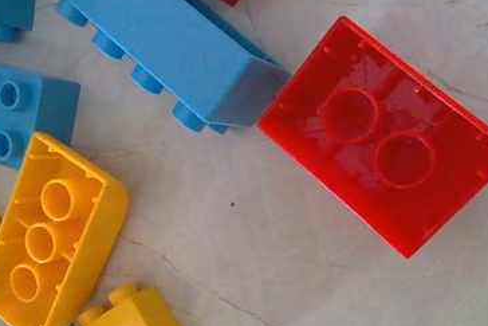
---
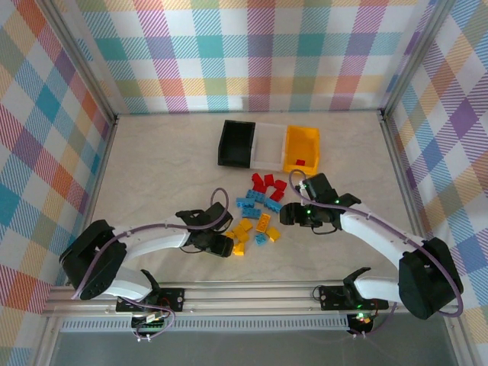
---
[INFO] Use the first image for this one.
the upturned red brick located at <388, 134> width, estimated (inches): 1.2
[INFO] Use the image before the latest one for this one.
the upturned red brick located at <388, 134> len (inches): 1.9
